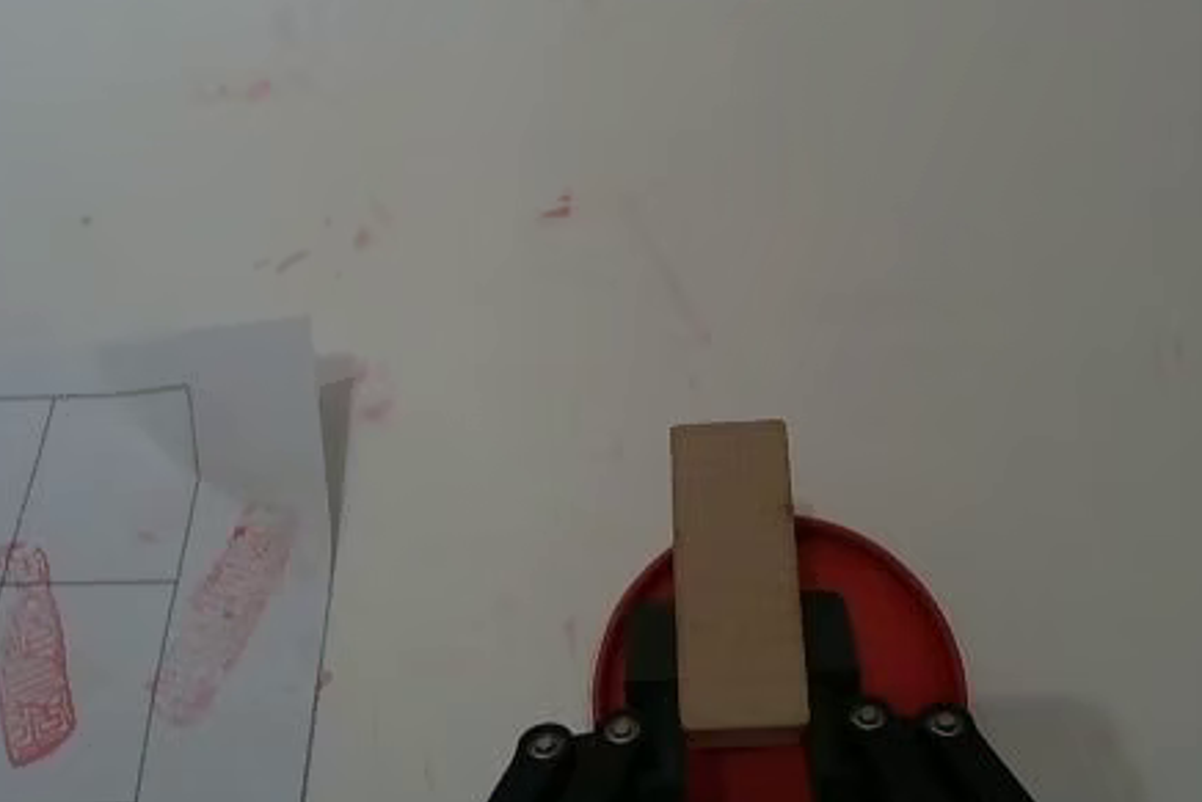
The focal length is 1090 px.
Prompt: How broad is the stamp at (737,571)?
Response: 0.7 in.

